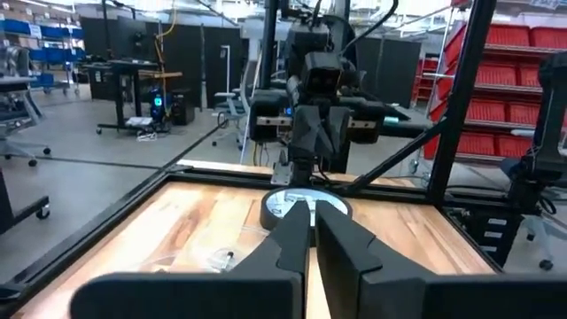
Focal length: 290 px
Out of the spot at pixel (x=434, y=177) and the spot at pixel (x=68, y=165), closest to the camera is the spot at pixel (x=434, y=177).
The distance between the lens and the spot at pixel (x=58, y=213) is 6 ft.
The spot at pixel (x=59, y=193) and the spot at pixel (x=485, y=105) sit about 11 ft from each other.
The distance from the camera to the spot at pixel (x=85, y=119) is 14 ft.
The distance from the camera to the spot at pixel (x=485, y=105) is 8 ft.
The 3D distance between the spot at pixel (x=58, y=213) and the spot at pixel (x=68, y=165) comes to 3 ft.
